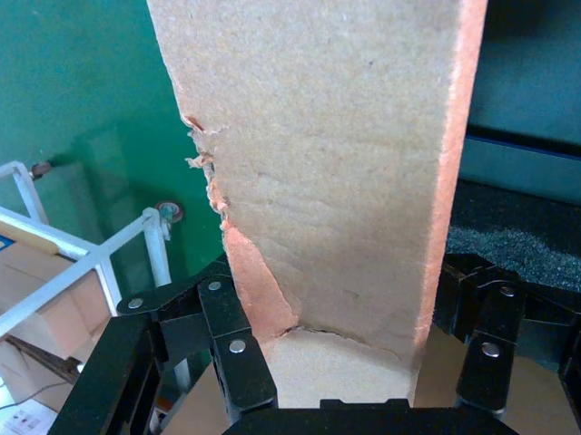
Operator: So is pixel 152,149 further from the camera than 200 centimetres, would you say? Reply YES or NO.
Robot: NO
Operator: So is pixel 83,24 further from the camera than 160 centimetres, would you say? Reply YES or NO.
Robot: NO
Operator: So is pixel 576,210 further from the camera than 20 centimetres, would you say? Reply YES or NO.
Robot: YES
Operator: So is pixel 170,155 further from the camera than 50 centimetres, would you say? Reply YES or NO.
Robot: YES
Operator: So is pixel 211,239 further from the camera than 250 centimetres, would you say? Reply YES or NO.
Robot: NO
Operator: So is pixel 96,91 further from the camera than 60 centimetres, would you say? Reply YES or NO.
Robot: YES
